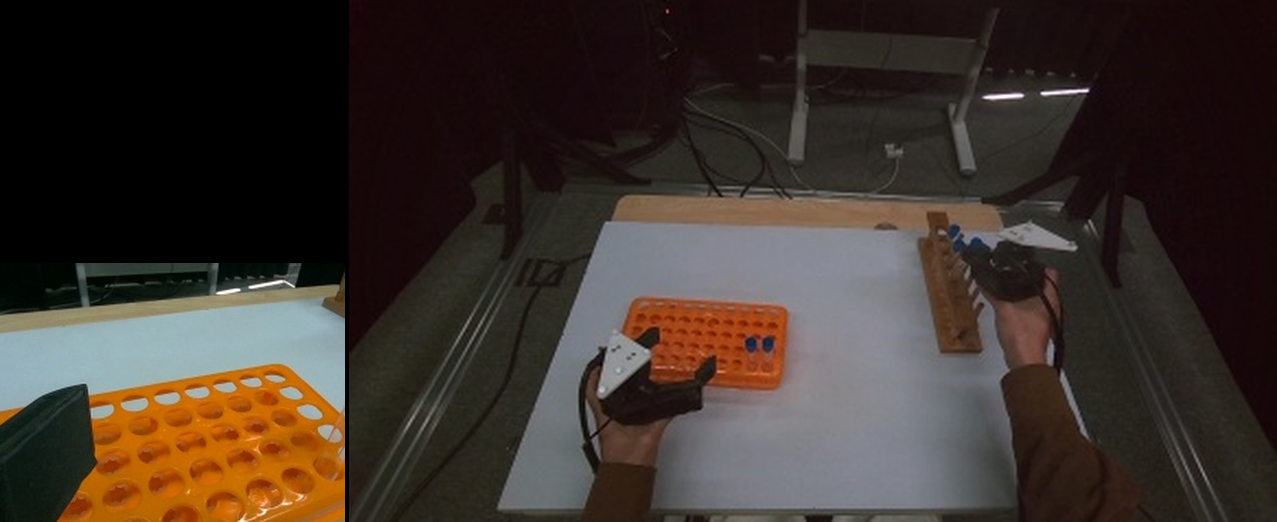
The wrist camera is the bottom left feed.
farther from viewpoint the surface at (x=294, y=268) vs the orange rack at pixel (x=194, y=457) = the surface at (x=294, y=268)
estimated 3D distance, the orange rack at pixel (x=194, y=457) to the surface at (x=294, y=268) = 113.1 inches
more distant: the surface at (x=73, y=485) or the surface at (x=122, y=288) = the surface at (x=122, y=288)
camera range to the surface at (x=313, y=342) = 15.4 inches
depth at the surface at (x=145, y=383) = 12.2 inches
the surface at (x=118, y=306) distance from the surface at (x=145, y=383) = 9.4 inches
